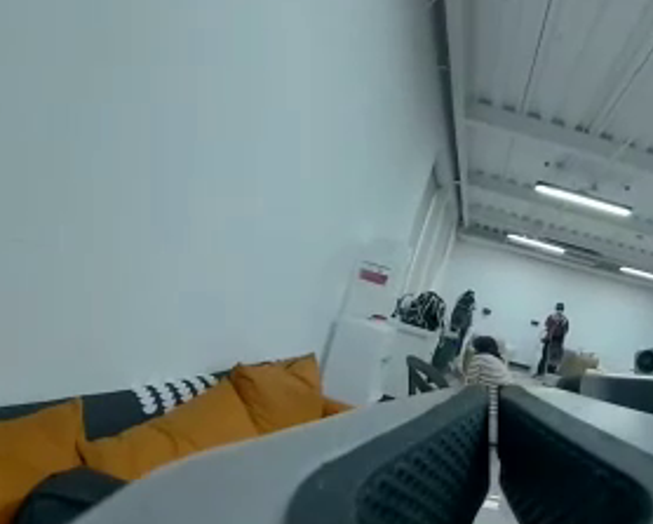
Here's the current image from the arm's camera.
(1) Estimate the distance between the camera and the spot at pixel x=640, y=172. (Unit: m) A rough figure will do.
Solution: I'd say 2.2 m.
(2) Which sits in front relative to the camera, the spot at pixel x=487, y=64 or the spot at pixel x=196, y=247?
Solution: I'd say the spot at pixel x=196, y=247.
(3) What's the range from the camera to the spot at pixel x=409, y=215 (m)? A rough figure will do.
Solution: 2.9 m, roughly.
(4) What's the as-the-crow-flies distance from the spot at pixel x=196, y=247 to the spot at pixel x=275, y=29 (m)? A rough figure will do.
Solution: 0.6 m or so.
